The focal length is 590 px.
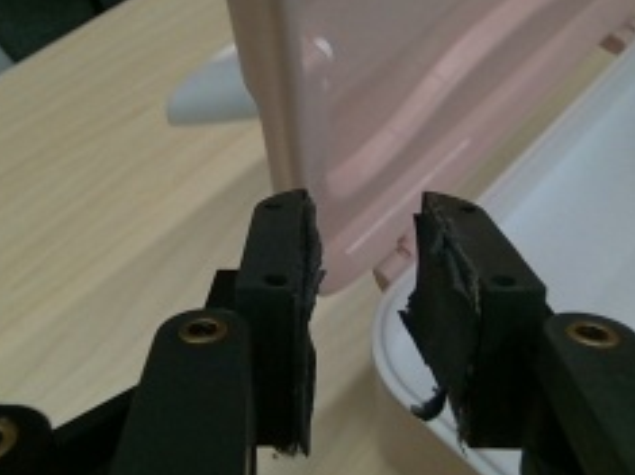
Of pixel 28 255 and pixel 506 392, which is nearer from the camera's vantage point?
pixel 506 392

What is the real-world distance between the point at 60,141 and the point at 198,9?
158 mm

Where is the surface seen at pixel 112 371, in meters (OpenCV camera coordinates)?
(-0.111, 0.072, 0.319)

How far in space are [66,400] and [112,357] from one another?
0.102 ft

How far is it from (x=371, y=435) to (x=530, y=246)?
0.428 feet

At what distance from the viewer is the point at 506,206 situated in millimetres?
222

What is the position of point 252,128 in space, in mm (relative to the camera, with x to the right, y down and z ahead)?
(-44, -75, 400)

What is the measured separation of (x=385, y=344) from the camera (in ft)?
0.597

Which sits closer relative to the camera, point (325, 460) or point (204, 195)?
point (325, 460)

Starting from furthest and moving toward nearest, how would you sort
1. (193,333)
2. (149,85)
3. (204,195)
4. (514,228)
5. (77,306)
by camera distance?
(149,85), (204,195), (77,306), (514,228), (193,333)

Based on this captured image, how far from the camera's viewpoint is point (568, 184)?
23.3 cm

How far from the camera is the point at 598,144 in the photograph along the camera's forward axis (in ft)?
0.791

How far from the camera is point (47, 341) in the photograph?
0.330m

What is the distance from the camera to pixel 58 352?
326mm

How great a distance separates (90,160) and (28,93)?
93mm

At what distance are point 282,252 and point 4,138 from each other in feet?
1.302

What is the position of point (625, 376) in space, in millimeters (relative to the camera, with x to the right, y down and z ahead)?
(31, 14, 59)

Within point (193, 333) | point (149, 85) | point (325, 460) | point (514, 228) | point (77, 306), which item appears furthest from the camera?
point (149, 85)

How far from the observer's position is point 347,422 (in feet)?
0.974

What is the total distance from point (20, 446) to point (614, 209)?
0.223 m

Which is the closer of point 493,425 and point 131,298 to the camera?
point 493,425

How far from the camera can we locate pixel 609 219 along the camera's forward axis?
22.3cm

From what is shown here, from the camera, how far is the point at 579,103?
223mm
